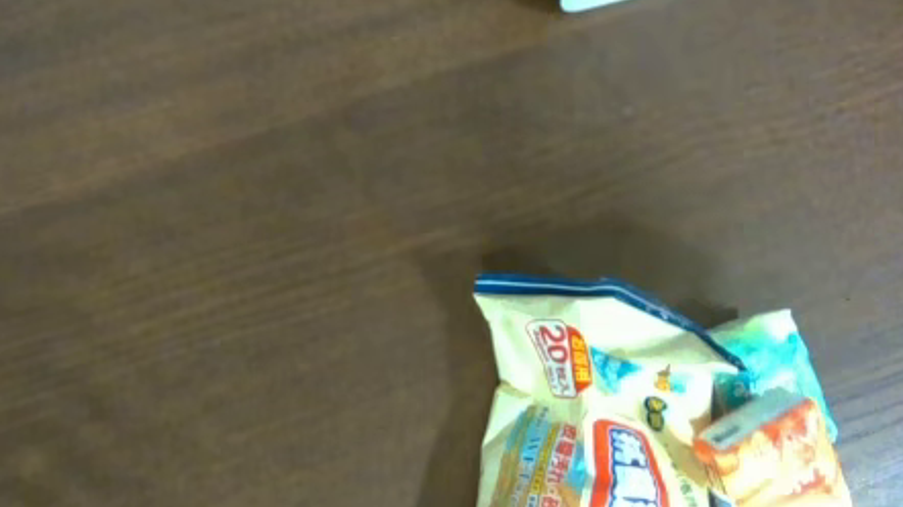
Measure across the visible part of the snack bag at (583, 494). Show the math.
Real span ≈ 10.6 cm
Endpoints: (481, 488), (707, 503)
Span in pixels = sqrt((707 - 481)^2 + (503 - 488)^2) = 226 px
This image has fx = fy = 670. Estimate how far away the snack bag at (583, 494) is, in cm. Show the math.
Distance from the camera = focal length * real span / span in pixels = 670 * 10.6 / 226 = 31.4 cm
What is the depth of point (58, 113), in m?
0.353
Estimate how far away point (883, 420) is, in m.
0.366
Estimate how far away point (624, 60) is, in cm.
37.8
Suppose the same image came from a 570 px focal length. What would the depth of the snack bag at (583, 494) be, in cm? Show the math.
Distance from the camera = focal length * real span / span in pixels = 570 * 10.6 / 226 = 26.7 cm
